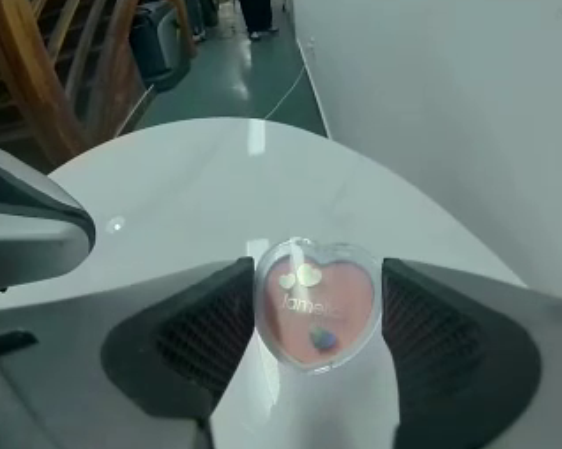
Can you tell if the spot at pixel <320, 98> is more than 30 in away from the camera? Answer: Yes.
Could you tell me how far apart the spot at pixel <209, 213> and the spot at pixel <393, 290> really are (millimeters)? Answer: Close to 212 mm.
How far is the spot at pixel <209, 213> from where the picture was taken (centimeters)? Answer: Close to 27.5 cm.
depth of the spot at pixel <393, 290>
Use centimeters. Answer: 9.9 cm from the camera.
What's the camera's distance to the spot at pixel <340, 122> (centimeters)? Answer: Its depth is about 104.5 cm.
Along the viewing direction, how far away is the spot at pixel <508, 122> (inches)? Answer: The depth is 7.6 in.
